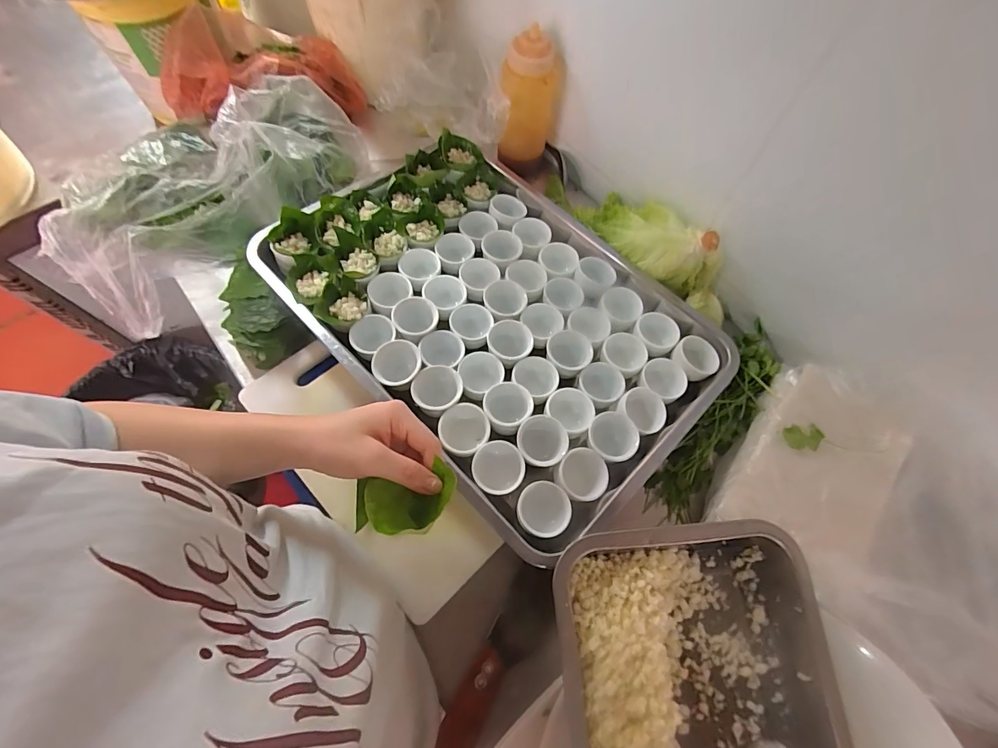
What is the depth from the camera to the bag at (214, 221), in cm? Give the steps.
Opposite edges: (80, 285), (326, 93)
Physical size across the view ≈ 37.5 cm
Size in the image = √((326 − 80)² + (285 − 93)²) = 312 px
Focal length ≈ 440 px
Distance from the camera = focal length × physical size / size in the image = 440 × 37.5 / 312 = 52.9 cm
